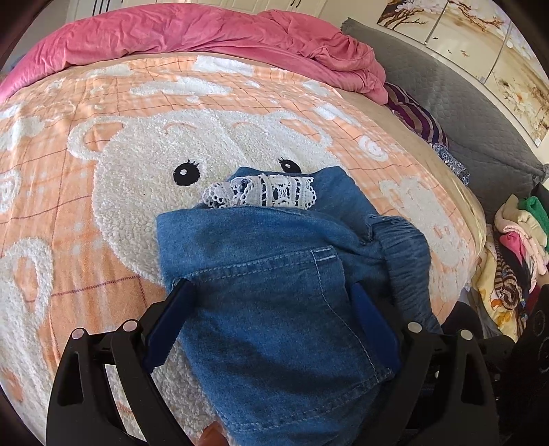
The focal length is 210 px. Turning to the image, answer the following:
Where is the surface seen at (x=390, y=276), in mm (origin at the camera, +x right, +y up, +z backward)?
(67, -28, -104)

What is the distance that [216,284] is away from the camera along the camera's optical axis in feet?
0.324

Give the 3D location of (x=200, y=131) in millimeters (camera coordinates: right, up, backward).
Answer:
(-85, 111, -219)

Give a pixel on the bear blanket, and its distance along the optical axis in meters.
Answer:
(102,178), 0.138 meters

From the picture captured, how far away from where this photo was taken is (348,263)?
11.0cm

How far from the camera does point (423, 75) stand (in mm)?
904

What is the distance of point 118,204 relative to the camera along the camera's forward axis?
0.434ft

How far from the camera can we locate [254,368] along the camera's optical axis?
0.084m

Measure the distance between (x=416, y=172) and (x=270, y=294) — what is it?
0.496 meters

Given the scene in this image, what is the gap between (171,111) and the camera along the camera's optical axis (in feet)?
0.740

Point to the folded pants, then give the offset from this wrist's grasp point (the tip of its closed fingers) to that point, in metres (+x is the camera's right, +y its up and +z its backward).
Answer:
(274, 292), offset (0.001, 0.003, 0.032)

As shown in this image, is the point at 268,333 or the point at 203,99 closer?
the point at 268,333

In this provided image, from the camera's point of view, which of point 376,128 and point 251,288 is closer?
point 251,288

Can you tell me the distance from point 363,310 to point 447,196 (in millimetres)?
550

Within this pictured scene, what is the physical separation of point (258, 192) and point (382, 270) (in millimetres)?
93

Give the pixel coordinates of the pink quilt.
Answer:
(205,31)

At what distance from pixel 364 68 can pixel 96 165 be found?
3.518 ft

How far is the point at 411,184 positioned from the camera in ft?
1.123

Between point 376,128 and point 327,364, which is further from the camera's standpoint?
point 376,128

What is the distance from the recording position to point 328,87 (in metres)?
0.550
